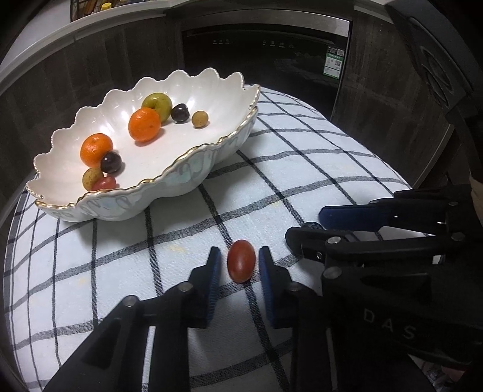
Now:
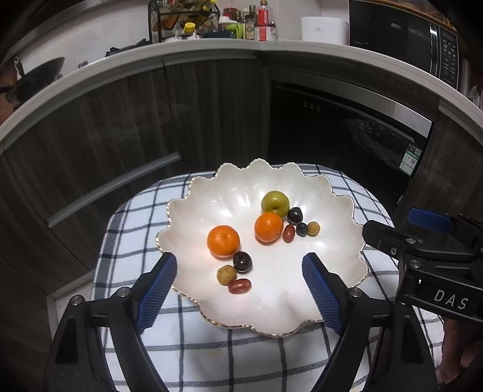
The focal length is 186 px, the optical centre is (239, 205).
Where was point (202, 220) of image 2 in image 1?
hidden
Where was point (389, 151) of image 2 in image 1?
[309, 59]
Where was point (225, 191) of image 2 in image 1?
[110, 114]
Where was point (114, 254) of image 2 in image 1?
[24, 208]
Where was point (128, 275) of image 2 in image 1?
[29, 221]
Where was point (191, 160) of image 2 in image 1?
hidden
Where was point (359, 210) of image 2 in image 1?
[270, 104]
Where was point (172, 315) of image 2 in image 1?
[50, 244]
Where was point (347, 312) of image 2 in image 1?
on the gripper
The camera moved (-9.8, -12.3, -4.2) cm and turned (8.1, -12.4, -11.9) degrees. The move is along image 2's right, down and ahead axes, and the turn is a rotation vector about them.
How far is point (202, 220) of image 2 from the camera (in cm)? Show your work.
In image 1: hidden, so can't triangulate
Depth by eye ≈ 29.1 cm
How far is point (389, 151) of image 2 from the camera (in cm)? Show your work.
In image 1: (309, 59)
Lens distortion: too large to triangulate
Depth by eye ≈ 37.6 cm
